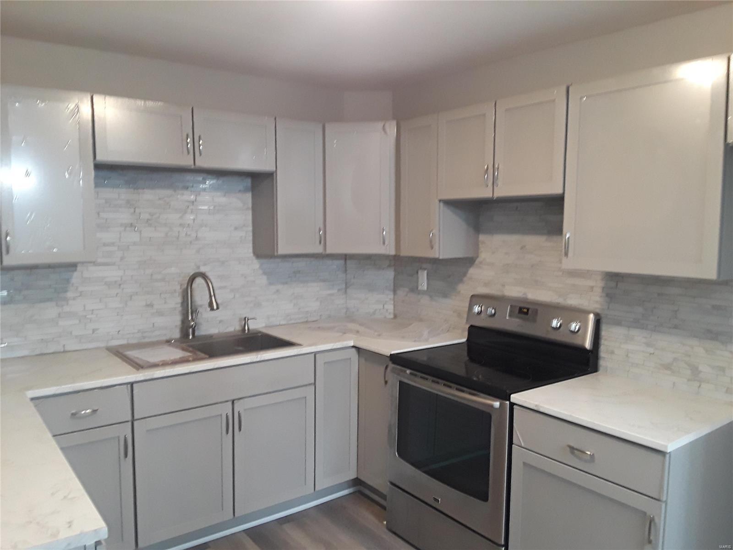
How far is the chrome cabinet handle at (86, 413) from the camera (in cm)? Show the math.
Edges: (70, 416), (97, 411)
Real size ≈ 11.6 cm
Size in the image = sqrt((97 - 70)^2 + (416 - 411)^2) = 27 px
Focal length ≈ 590 px
Depth = focal length * real size / size in the image = 590 * 11.6 / 27 = 253.5 cm
